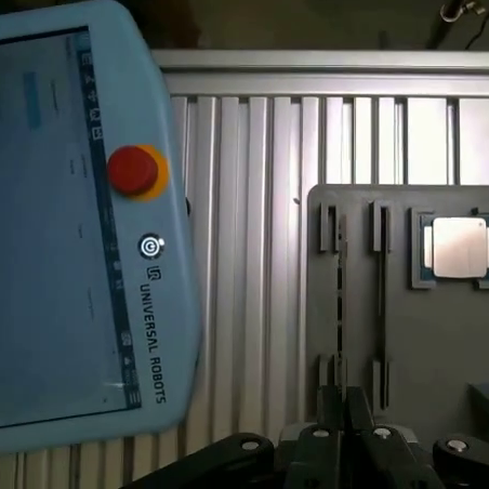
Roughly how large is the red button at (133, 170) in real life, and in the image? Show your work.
Real size ≈ 2.9 cm
Edges: (107, 170), (157, 170)
Apparent size = 157 - 107 = 50 px
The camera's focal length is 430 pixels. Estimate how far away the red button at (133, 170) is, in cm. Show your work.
Distance from the camera = focal length × real size / apparent size = 430 × 2.9 / 50 = 24.9 cm
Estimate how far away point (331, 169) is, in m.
0.323
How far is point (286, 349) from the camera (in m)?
0.314
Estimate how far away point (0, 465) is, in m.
0.309
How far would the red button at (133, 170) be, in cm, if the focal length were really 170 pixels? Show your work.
Distance from the camera = focal length × real size / apparent size = 170 × 2.9 / 50 = 9.9 cm
